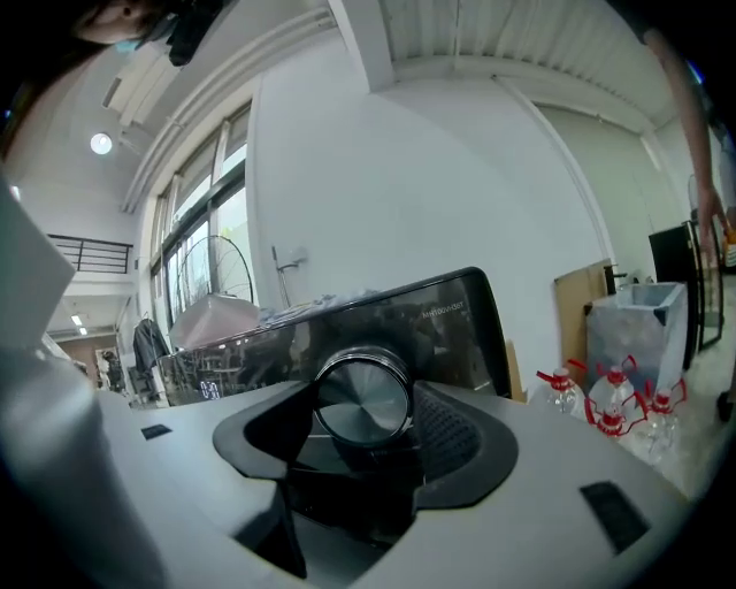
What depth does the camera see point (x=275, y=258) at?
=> 95.8 cm
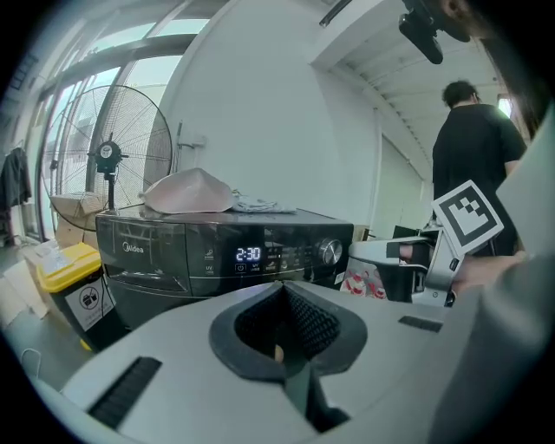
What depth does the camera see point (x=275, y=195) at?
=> 101.5 cm
